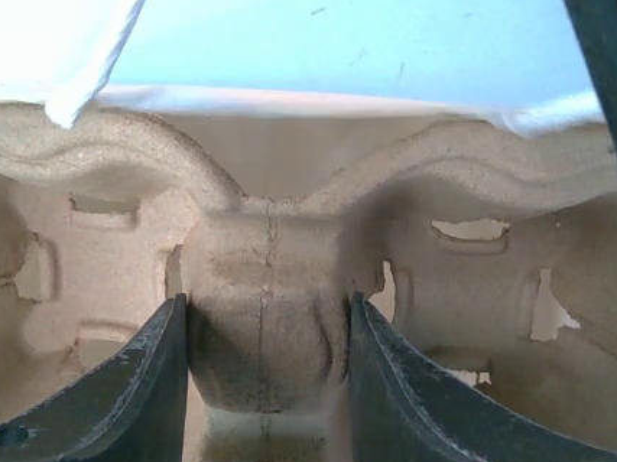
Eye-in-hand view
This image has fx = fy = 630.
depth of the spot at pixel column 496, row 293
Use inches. About 6.8 inches.
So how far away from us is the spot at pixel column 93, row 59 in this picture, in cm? About 37.6 centimeters.
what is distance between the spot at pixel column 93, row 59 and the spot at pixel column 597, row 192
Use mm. About 324 millimeters.
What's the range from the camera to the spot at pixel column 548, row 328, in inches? About 7.0 inches.
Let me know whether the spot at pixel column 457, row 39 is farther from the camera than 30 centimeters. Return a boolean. True
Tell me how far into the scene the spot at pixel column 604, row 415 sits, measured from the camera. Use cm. About 15.9 centimeters.
